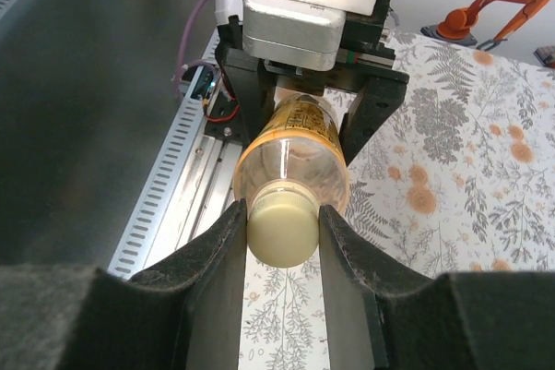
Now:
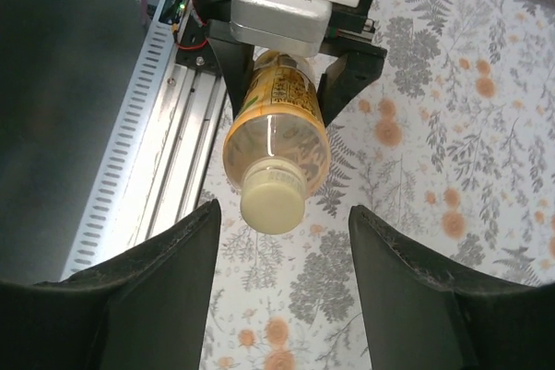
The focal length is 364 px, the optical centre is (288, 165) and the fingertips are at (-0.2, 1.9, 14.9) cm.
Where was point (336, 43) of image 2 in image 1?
[354, 69]
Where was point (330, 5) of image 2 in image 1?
[343, 14]
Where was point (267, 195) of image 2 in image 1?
[278, 217]
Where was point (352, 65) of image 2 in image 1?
[372, 90]
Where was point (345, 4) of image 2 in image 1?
[359, 12]
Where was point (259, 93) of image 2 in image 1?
[275, 123]
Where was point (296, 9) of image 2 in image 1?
[307, 16]
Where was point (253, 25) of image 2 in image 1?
[264, 36]
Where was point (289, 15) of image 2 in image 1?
[301, 22]
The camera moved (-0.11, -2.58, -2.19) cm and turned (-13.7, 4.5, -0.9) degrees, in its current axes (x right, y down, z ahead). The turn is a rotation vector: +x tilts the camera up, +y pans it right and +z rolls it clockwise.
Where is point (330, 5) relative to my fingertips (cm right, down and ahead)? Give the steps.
In image 1: (343, 14)
Lens distortion: small
Without the rotation = (343, 14) rotated by (13.7, -4.5, 0.9) degrees = (323, -99)
Parallax in y = -99 - 5 = -104 px
Pixels from centre = -99 - 165 = -264 px
Depth = (focal length · move down - pixels from centre · move ahead) / parallax = (364 · (-2.58) - (-264) · (-2.19)) / (-104) = (-939.12 - 578.16) / (-104) = -1517.28 / (-104) = 14.6 cm
Right of the camera = (x - centre x) · depth / focal length = (330 - 288) · 14.6 / 364 = 1.7 cm
Down from the camera = (y - centre y) · depth / focal length = (5 - 165) · 14.6 / 364 = -6.4 cm
Offset = (right, down, depth) - fingertips = (1.7, -6.4, 14.6) - (-0.2, 1.9, 14.9) = (1.9, -8.3, -0.3) cm
Between the fingers? no
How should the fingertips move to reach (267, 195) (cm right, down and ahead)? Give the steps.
In image 1: (278, 217)
Lens distortion: small
Without the rotation = (278, 217) rotated by (13.7, -4.5, 0.9) degrees = (249, 129)
Parallax in y = 129 - 195 = -66 px
Pixels from centre = 129 - 165 = -36 px
Depth = (focal length · move down - pixels from centre · move ahead) / parallax = (364 · (-2.58) - (-36) · (-2.19)) / (-66) = (-939.12 - 78.84) / (-66) = -1017.96 / (-66) = 15.4 cm
Right of the camera = (x - centre x) · depth / focal length = (267 - 288) · 15.4 / 364 = -0.9 cm
Down from the camera = (y - centre y) · depth / focal length = (195 - 165) · 15.4 / 364 = 1.3 cm
Offset = (right, down, depth) - fingertips = (-0.9, 1.3, 15.4) - (-0.2, 1.9, 14.9) = (-0.7, -0.6, 0.5) cm
Between the fingers? maybe
